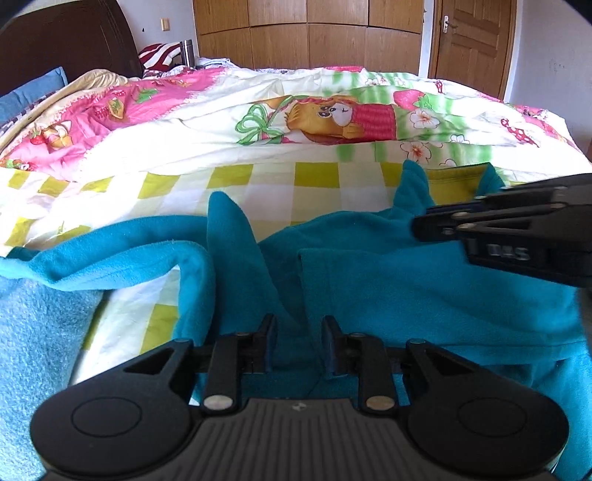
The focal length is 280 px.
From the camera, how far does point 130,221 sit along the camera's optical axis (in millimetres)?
212

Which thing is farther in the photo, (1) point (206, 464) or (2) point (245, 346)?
(2) point (245, 346)

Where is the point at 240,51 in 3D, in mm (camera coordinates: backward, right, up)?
(-1599, -426, 1503)

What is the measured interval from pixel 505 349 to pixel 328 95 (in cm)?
63.4

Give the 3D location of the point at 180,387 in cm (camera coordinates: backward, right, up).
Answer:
(-7.1, -3.5, -3.9)

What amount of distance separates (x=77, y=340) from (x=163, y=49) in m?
1.424

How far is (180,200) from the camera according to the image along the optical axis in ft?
1.032

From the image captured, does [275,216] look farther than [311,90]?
No

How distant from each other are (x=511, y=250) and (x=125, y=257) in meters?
0.221

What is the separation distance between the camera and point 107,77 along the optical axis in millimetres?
573

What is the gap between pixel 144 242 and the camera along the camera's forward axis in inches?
8.44

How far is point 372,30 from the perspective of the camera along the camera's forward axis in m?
1.387

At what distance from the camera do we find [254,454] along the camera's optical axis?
4.4 centimetres

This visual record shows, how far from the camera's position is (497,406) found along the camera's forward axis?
0.048m

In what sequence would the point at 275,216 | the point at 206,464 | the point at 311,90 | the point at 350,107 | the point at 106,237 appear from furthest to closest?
the point at 311,90
the point at 350,107
the point at 275,216
the point at 106,237
the point at 206,464

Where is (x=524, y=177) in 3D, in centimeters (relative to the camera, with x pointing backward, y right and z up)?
(-32.7, 37.4, 12.9)

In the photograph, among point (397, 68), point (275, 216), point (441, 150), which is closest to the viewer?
point (275, 216)

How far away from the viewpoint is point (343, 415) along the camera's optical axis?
2.21 inches

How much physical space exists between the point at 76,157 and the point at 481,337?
589 mm

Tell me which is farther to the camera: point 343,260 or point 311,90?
point 311,90

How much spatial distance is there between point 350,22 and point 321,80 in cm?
139.6

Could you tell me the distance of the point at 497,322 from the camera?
0.162 m

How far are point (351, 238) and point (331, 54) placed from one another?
1.950m
